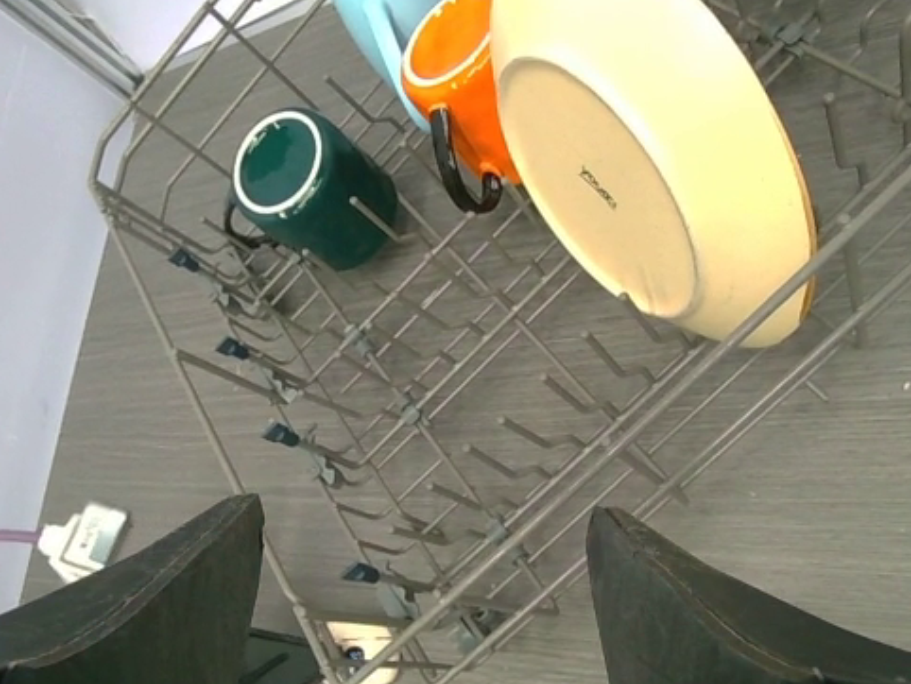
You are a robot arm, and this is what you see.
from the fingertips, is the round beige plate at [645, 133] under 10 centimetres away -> no
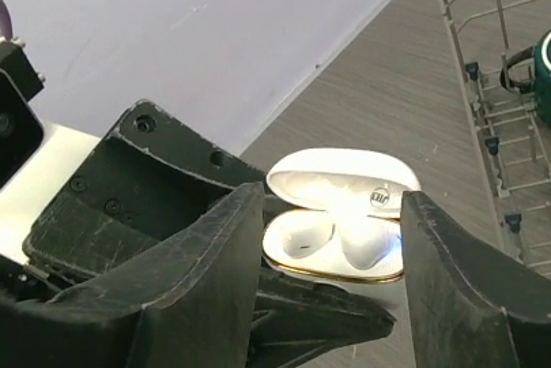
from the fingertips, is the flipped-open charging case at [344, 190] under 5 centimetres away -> yes
